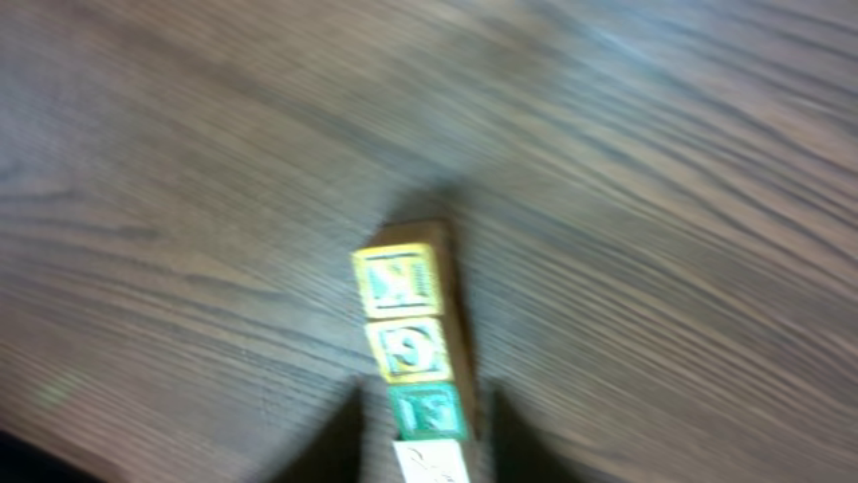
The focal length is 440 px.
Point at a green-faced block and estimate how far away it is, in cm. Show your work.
Pixel: (426, 404)
Endpoints: (394, 414), (461, 410)
Size in pixels = √((461 - 394)² + (414 - 410)²) = 67 px
Physical size ≈ 2.9 cm
Distance from the camera = focal length · physical size / size in pixels = 440 · 2.9 / 67 = 19.0 cm
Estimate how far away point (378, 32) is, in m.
0.166
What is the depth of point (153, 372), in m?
0.252
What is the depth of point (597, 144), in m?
0.163
